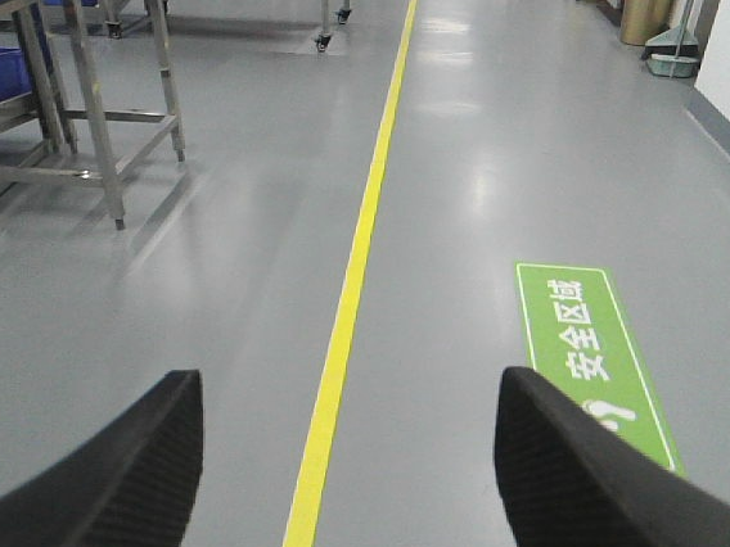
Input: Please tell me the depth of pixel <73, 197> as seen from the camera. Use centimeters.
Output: 231.3cm
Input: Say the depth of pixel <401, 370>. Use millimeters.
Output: 1589mm
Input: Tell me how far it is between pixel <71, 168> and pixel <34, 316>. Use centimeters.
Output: 98.9cm
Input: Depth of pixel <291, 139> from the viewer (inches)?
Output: 110.4in
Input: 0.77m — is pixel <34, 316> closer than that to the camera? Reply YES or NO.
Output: NO
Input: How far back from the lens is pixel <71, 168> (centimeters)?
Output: 251.4cm
